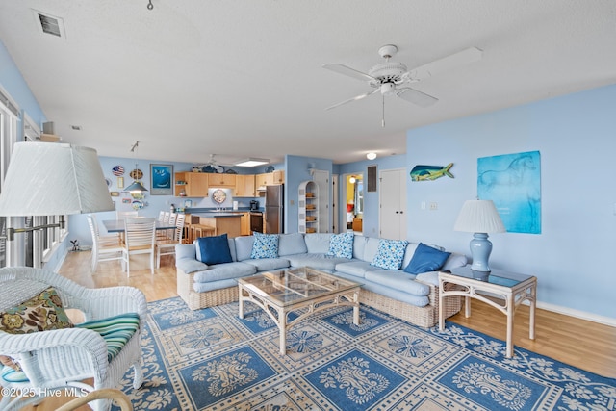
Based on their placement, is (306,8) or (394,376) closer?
(306,8)

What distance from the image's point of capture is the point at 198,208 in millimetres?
9156

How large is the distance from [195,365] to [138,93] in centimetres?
286

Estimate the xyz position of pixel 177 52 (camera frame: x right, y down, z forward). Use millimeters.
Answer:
(-1048, -1230, 2254)

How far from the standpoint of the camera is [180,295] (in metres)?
3.74

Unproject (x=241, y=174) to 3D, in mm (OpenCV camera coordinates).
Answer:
(-2365, -1089, 9914)

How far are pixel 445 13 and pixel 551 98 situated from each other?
8.37ft

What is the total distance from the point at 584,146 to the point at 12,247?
576 cm

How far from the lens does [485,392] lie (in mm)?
1935

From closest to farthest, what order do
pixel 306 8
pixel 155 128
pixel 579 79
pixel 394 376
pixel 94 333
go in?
1. pixel 94 333
2. pixel 306 8
3. pixel 394 376
4. pixel 579 79
5. pixel 155 128

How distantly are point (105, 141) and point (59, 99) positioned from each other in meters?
2.71

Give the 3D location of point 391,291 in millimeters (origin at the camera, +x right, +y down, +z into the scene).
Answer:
(938, 965, 3158)

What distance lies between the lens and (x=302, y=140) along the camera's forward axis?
551cm

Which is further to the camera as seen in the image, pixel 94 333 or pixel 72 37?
pixel 72 37

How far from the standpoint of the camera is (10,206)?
3.86 ft

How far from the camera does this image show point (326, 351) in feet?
7.94

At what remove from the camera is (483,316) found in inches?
126

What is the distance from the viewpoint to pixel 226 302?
352cm

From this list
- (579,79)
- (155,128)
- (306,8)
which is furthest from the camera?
(155,128)

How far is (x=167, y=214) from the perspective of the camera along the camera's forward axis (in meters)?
6.94

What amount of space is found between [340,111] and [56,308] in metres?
3.42

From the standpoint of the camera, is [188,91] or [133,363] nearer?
[133,363]

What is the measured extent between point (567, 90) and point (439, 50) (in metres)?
2.03
